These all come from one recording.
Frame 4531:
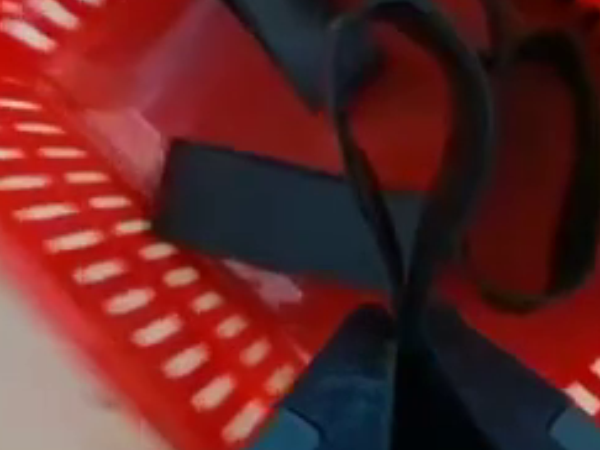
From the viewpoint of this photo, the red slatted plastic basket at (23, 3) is 153 millimetres away.
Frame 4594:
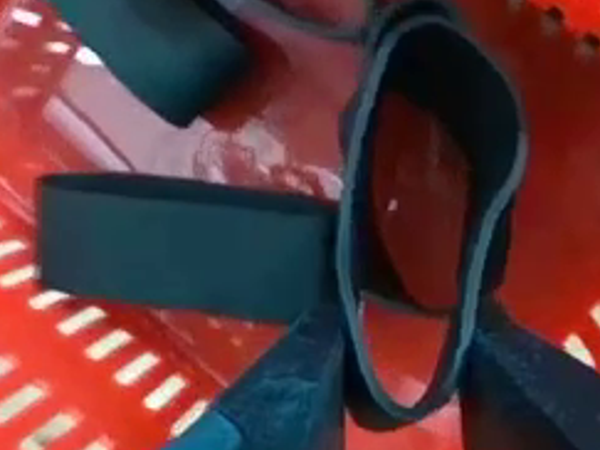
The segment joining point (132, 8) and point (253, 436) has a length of 90 millimetres.
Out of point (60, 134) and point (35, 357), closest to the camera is point (35, 357).
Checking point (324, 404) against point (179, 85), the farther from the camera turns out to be point (179, 85).
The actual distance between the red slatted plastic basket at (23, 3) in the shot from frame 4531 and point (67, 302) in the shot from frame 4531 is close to 66 millimetres.
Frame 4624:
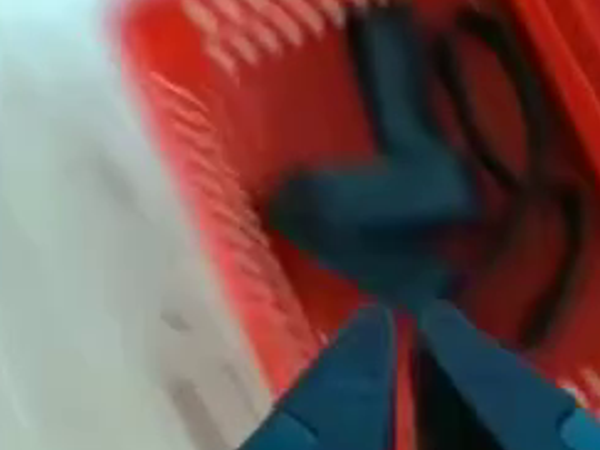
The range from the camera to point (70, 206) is 242 millimetres.
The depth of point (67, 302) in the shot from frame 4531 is 120 millimetres.
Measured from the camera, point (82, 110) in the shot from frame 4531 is 172 millimetres away.
